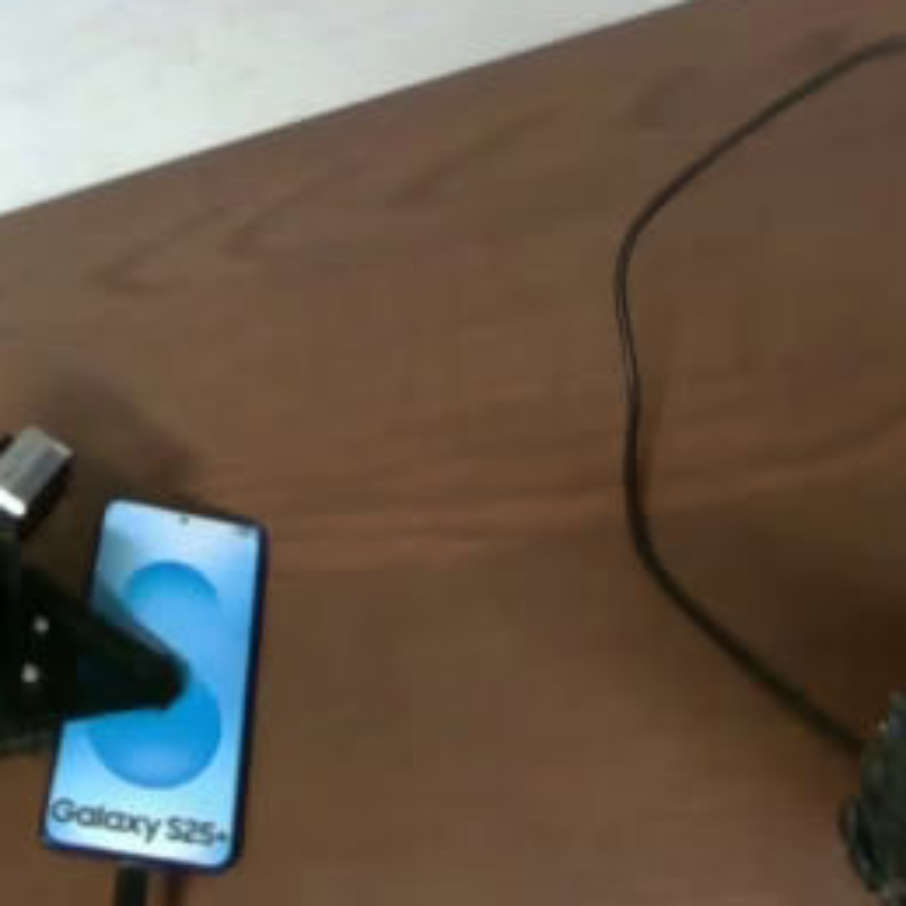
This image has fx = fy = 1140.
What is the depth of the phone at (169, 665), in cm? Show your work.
True span: about 14.8 cm
Endpoints: (137, 858), (194, 517)
Apparent span = sqrt((194 - 137)^2 + (858 - 517)^2) = 346 px
Distance = focal length * true span / apparent span = 1140 * 14.8 / 346 = 48.8 cm
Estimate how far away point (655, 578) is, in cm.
44.0
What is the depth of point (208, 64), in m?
0.698
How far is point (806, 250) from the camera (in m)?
0.511
